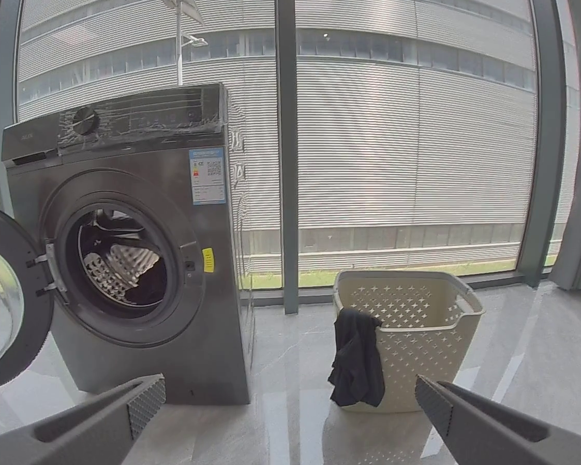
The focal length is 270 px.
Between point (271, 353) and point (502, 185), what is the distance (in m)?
1.458

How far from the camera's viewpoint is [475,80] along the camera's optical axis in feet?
3.519

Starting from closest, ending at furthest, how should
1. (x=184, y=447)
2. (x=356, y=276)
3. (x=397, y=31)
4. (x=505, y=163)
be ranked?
(x=184, y=447) < (x=356, y=276) < (x=397, y=31) < (x=505, y=163)

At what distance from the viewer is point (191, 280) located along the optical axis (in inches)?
22.64

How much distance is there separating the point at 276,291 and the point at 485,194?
1222 mm

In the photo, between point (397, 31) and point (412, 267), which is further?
point (412, 267)

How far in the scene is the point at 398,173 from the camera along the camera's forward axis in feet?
3.878

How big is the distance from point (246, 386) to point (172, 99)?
2.362 ft

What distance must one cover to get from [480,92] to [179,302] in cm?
157.3

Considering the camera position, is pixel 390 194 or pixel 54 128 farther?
pixel 390 194

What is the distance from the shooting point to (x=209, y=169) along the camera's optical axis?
1.661 feet

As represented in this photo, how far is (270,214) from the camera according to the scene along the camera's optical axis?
1.161m

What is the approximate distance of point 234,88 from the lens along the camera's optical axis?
1035 mm

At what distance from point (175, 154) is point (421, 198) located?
1140 millimetres

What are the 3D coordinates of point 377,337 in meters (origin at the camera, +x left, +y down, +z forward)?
(-0.197, 0.234, 0.563)

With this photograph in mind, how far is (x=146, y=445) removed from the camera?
540 mm

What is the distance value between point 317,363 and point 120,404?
0.922 meters

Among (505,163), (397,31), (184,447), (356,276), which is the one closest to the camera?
(184,447)

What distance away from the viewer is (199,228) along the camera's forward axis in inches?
21.17

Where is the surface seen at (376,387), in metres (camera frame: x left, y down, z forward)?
(-0.205, 0.362, 0.561)

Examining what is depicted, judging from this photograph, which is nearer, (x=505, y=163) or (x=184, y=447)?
(x=184, y=447)

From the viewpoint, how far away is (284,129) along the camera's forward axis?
988 mm

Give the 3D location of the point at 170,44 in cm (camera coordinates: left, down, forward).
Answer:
(51.6, -82.6, 97.1)
